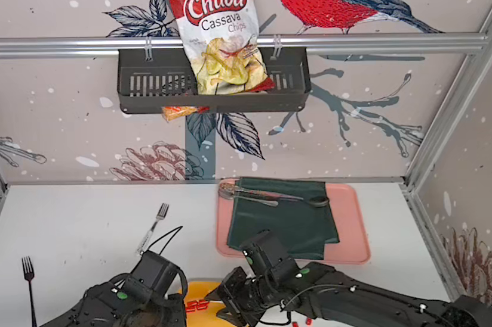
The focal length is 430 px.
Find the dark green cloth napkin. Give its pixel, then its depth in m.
(264, 212), 1.168 m
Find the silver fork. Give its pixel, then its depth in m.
(162, 213), 1.158 m
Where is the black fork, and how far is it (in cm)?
(27, 262), 105.1 cm
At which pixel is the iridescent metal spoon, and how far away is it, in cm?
(230, 191), 120.5 cm
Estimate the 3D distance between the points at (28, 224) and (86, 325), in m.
0.67
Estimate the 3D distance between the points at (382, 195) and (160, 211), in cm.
61.5
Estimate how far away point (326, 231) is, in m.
1.11
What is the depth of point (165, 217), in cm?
115.6
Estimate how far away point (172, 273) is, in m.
0.70
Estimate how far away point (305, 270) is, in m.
0.68
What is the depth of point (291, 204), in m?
1.18
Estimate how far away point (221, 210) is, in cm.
116.4
